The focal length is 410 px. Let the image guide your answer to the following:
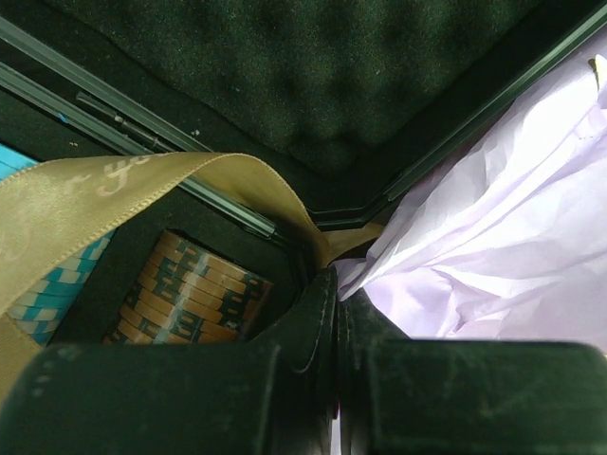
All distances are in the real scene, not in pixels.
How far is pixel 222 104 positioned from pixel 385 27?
0.057 meters

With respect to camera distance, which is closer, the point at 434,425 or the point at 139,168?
the point at 434,425

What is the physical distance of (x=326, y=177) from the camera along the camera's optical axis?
0.151 meters

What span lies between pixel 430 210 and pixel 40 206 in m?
0.103

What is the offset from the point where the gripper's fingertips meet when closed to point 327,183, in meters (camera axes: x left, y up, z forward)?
(0.002, 0.035, 0.001)

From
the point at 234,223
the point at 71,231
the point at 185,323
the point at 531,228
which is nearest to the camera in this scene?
the point at 71,231

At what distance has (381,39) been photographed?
0.127 m

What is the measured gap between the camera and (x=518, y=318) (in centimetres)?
18.3

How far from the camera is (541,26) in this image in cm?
11.4

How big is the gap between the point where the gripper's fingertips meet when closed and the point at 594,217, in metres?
0.119

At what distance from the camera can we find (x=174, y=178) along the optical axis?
0.303 feet

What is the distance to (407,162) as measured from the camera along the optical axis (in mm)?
132

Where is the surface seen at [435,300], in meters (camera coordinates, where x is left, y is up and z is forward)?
(-0.056, -0.031, 0.170)

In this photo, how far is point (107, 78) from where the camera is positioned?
11.0 centimetres

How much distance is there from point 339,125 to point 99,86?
7.2 centimetres

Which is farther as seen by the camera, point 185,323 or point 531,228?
point 531,228

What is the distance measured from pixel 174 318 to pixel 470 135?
103 mm

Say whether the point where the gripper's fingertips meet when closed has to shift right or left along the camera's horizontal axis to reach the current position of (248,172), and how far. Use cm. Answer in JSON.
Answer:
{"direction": "left", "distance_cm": 2.7}

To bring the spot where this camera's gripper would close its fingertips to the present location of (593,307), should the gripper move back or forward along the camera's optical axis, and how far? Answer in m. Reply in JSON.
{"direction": "forward", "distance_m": 0.036}

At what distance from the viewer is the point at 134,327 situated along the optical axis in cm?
11.6

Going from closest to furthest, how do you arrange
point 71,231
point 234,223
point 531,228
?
point 71,231 < point 234,223 < point 531,228

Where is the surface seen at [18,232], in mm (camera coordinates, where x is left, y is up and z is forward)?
(57, -1, 87)

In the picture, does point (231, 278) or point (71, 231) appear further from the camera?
point (231, 278)

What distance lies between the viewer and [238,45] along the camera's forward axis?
122mm

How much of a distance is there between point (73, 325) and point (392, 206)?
0.103 meters

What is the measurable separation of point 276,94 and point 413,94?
1.80 inches

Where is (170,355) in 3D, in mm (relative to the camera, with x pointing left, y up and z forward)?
(11, -11, 35)
